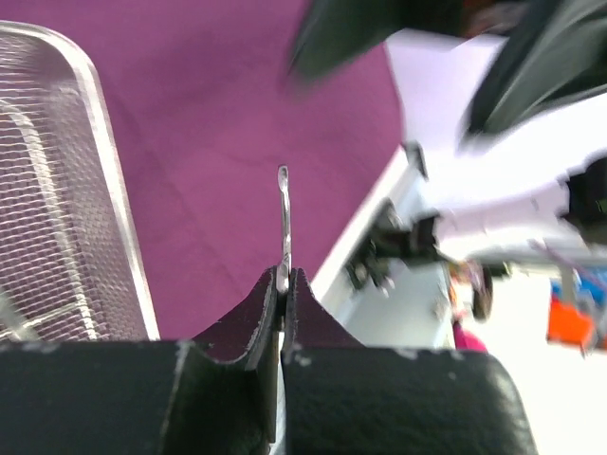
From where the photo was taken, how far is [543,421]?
7.241ft

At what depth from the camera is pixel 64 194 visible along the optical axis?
27.3 centimetres

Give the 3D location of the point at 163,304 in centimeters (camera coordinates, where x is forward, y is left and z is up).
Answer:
(34.6, 12.8, -6.8)

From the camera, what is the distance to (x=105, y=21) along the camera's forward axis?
0.980 feet

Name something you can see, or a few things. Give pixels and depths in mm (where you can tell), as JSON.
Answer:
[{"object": "wire tray", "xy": [114, 190]}, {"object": "purple cloth", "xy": [219, 123], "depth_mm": 395}]

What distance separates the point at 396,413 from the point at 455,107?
2.783 ft

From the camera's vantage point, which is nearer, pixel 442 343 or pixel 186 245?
pixel 186 245

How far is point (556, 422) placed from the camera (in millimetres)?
2168

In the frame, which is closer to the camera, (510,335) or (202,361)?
(202,361)

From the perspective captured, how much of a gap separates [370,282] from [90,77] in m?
0.563

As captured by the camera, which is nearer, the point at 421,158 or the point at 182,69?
the point at 182,69

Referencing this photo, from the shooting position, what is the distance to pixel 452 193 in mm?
899

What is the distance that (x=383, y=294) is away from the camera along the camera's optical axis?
0.737 meters

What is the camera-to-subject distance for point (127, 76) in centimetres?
31.4

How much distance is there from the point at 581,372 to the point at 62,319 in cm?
255.3

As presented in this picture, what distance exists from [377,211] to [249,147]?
0.342 metres

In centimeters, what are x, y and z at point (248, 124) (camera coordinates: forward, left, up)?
(42.8, 6.2, 12.3)

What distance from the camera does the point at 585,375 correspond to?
202.3cm
